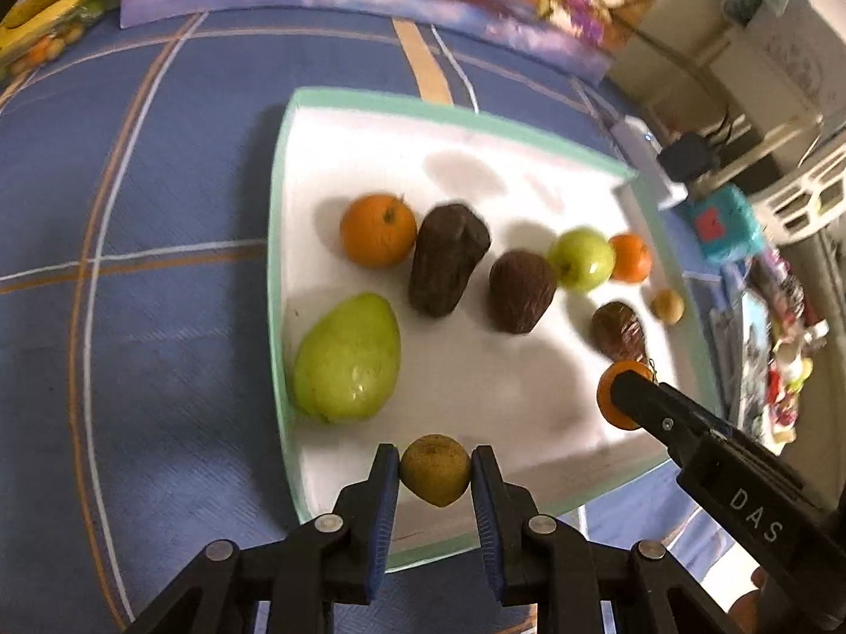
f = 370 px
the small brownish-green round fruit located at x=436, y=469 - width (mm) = 22
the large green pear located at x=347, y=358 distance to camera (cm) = 12.0
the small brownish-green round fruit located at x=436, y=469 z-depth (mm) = 103
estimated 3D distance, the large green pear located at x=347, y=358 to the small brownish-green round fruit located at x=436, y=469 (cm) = 4.7
